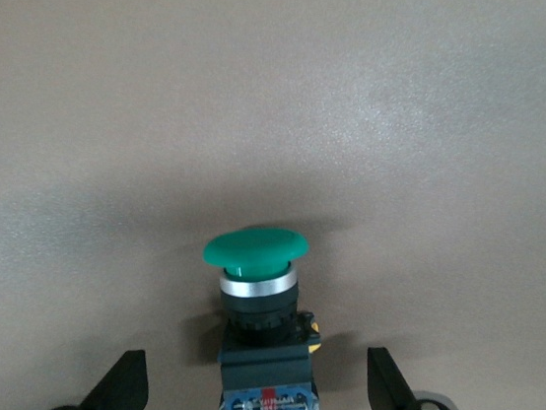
Operator: If I drew a straight line from the spot at (x=155, y=329) to the spot at (x=114, y=337), how long would it be? In mm, please. Answer in JSON.
Robot: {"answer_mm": 18}
Operator: At which pixel can you see the green-capped button, and how far away, in mm? Answer in JSON.
Robot: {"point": [260, 324], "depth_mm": 145}
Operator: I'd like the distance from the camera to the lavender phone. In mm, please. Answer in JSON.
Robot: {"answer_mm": null}
